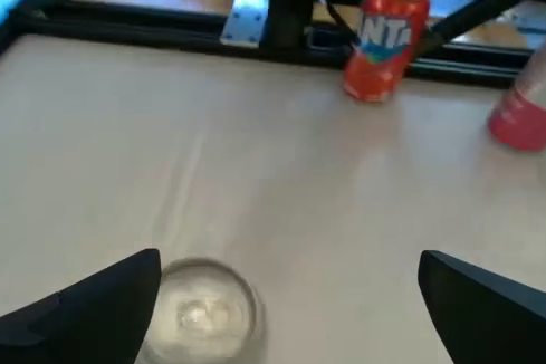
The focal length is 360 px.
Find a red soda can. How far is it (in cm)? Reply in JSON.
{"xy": [393, 18], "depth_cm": 34.7}
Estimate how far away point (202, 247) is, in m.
0.315
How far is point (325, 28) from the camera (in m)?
0.473
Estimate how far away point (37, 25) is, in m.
0.496
